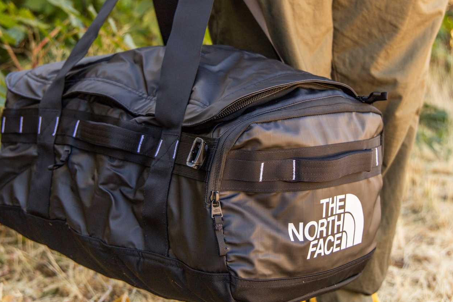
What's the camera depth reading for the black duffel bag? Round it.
About 0.67m.
